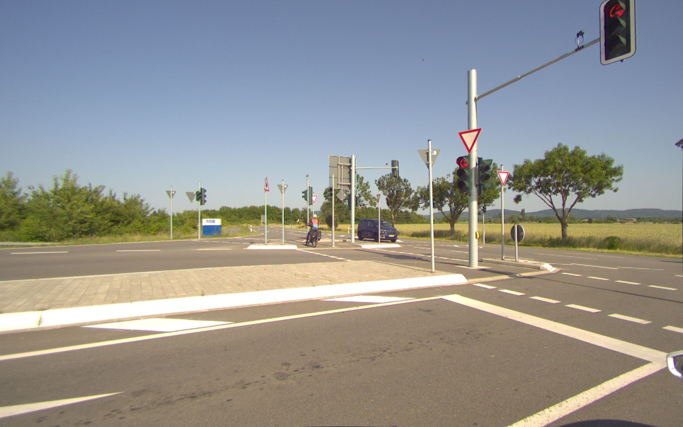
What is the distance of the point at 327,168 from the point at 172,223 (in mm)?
28318

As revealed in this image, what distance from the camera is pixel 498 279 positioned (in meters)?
8.32

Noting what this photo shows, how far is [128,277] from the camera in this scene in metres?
6.82

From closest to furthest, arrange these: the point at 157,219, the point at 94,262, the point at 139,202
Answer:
1. the point at 94,262
2. the point at 157,219
3. the point at 139,202

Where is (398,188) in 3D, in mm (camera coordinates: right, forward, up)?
(9332, 59423, 4447)

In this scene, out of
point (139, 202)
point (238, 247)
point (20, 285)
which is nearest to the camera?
point (20, 285)

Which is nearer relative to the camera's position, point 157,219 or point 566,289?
point 566,289

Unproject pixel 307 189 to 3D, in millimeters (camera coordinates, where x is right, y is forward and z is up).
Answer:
(-2368, 22636, 1635)

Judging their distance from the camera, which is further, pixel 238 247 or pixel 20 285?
pixel 238 247

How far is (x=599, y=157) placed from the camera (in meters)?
32.7

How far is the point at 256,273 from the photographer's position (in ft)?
25.5

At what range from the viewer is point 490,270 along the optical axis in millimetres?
9776

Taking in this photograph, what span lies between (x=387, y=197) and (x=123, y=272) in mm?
53333

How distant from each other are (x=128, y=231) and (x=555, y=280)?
35.9 meters

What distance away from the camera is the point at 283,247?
55.5 ft

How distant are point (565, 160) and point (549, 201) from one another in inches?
194

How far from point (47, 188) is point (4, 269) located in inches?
951

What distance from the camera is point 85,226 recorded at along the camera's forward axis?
90.5ft

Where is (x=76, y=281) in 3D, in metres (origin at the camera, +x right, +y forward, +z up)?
(-4.93, 6.46, -1.16)

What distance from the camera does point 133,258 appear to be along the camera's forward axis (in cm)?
1103

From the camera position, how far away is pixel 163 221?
37.7 metres

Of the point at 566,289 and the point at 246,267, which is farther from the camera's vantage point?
the point at 246,267

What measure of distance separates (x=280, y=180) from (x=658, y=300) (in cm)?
1519
